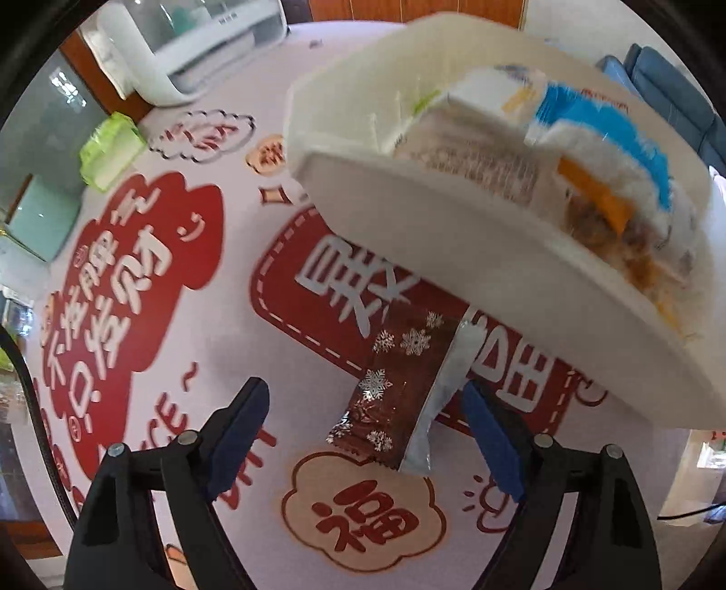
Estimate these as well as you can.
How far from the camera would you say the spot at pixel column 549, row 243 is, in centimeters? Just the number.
6.3
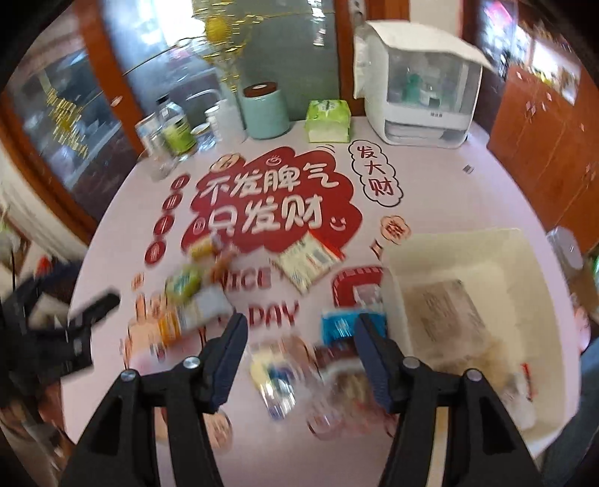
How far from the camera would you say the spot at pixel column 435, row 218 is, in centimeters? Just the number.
34.3
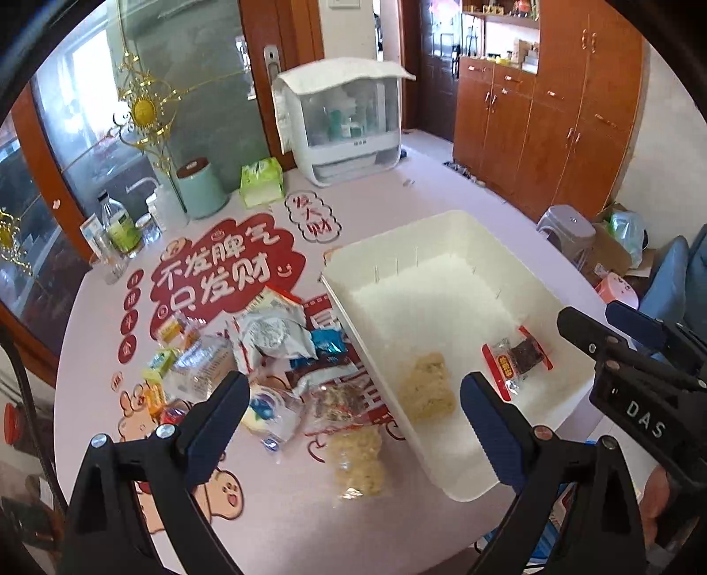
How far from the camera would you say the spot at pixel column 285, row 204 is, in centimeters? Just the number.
58.4
